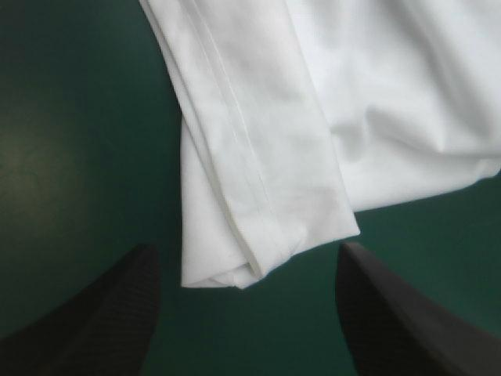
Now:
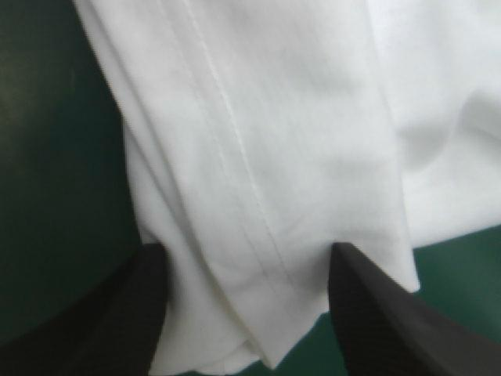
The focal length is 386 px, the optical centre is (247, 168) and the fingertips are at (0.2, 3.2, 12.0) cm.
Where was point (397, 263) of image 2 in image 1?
[341, 209]
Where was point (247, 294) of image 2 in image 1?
[247, 220]
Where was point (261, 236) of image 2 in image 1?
[255, 180]
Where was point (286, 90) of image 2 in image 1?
[268, 99]
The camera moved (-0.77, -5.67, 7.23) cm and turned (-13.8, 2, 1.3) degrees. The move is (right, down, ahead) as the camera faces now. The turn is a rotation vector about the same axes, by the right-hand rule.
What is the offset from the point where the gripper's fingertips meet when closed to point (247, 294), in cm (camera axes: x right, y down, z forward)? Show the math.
Match in image 1: (247, 220)
Lens distortion: small
Corrected for the turn = (247, 220) rotated by (13.8, -2, -1.3) degrees = (234, 127)
Parallax in y = 127 - 294 = -167 px
Pixels from centre = 127 - 168 = -41 px
Depth = (focal length * move down - pixels from centre * move ahead) / parallax = (386 * (-5.67) - (-41) * 7.23) / (-167) = (-2188.62 - (-296.43)) / (-167) = -1892.19 / (-167) = 11.3 cm
Right of the camera = (x - centre x) * depth / focal length = (247 - 247) * 11.3 / 386 = 0.0 cm
Down from the camera = (y - centre y) * depth / focal length = (294 - 168) * 11.3 / 386 = 3.7 cm
Offset = (right, down, depth) - fingertips = (0.0, 3.7, 11.3) - (0.2, 3.2, 12.0) = (-0.2, 0.5, -0.7) cm
Between the fingers? yes
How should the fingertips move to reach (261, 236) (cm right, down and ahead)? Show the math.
Match in image 1: (255, 180)
Lens distortion: small
Corrected for the turn = (255, 180) rotated by (13.8, -2, -1.3) degrees = (241, 86)
Parallax in y = 86 - 236 = -150 px
Pixels from centre = 86 - 168 = -82 px
Depth = (focal length * move down - pixels from centre * move ahead) / parallax = (386 * (-5.67) - (-82) * 7.23) / (-150) = (-2188.62 - (-592.86)) / (-150) = -1595.76 / (-150) = 10.6 cm
Right of the camera = (x - centre x) * depth / focal length = (261 - 247) * 10.6 / 386 = 0.4 cm
Down from the camera = (y - centre y) * depth / focal length = (236 - 168) * 10.6 / 386 = 1.9 cm
Offset = (right, down, depth) - fingertips = (0.4, 1.9, 10.6) - (0.2, 3.2, 12.0) = (0.2, -1.3, -1.4) cm
Between the fingers? maybe
